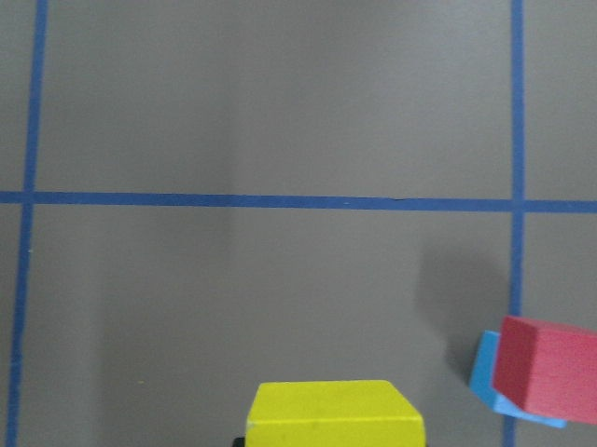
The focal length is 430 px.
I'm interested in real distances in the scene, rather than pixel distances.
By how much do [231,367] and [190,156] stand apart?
0.17m

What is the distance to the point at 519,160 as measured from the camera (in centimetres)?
35.0

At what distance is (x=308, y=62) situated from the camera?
1.166 ft

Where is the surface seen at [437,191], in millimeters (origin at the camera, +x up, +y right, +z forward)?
(28, 113, 351)

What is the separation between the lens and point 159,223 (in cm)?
35.5

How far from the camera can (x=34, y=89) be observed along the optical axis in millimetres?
361

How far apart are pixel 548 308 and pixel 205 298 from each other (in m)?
0.28

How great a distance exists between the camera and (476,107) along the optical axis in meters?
0.35

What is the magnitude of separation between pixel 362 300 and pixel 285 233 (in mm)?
82

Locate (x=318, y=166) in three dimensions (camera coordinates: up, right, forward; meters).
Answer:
(0.048, 0.016, 0.353)

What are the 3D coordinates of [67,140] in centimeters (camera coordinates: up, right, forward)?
(7.1, -19.2, 35.9)

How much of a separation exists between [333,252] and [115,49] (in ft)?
0.81

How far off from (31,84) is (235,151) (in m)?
0.18

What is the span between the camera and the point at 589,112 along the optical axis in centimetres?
34.9

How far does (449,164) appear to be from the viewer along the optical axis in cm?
35.1

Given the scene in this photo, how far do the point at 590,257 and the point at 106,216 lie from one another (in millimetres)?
395

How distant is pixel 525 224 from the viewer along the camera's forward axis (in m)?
0.35

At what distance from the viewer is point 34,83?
0.36 metres
